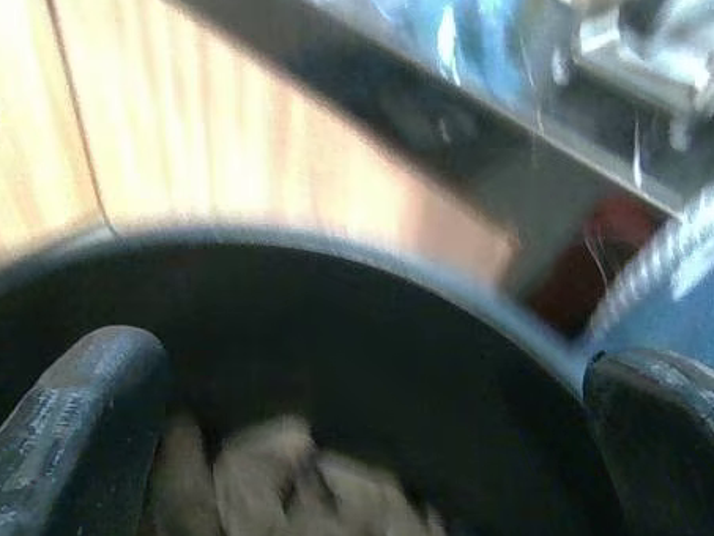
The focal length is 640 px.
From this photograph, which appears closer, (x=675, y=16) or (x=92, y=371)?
(x=92, y=371)

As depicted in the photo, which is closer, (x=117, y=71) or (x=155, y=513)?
(x=155, y=513)

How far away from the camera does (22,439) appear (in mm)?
64

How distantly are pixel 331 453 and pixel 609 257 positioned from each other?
0.843 ft

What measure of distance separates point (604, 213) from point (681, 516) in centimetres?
41.9

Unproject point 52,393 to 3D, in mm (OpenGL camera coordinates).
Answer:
(-35, -15, -72)

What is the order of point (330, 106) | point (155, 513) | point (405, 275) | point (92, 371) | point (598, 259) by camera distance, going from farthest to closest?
point (330, 106), point (598, 259), point (155, 513), point (405, 275), point (92, 371)

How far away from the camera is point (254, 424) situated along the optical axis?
1.156 feet

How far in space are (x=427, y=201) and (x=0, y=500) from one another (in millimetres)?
563

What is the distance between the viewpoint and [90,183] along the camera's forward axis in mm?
1123

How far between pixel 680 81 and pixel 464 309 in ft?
1.10

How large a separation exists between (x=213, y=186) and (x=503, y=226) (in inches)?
18.91

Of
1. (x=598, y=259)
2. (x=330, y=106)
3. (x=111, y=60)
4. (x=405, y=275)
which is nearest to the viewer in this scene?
(x=405, y=275)

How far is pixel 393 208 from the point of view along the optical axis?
648 millimetres

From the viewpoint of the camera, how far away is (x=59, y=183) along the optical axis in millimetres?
1097

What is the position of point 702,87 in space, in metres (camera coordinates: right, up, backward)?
(0.249, 0.130, -0.484)

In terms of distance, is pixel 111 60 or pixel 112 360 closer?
pixel 112 360

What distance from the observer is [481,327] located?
10.08 inches

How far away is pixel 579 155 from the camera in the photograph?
0.47 m

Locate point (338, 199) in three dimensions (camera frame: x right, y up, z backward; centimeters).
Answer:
(-2.1, 7.5, -71.2)

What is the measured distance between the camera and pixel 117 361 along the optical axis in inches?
3.19

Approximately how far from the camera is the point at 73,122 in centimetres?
104.6

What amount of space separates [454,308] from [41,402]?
20.3 centimetres
